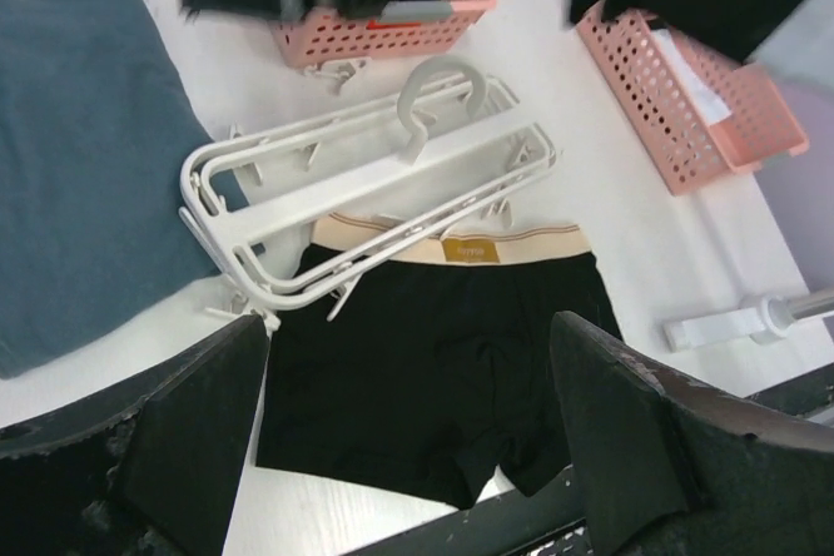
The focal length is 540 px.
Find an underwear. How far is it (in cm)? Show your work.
Pixel: (411, 398)
Endpoints: (426, 497), (456, 237)
Size in pixels = √((456 - 426)² + (497 - 237)²) = 262 px
Actual size ≈ 21.8 cm
Distance from the camera = focal length · actual size / size in pixels = 540 · 21.8 / 262 = 44.9 cm
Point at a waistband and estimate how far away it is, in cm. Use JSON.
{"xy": [341, 231], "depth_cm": 44.4}
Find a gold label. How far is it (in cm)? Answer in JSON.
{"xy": [462, 249], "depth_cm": 48.9}
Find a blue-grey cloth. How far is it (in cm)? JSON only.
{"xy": [39, 130], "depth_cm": 34.3}
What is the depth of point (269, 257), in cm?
41.3
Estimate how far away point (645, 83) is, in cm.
65.5
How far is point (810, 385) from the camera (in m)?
0.663
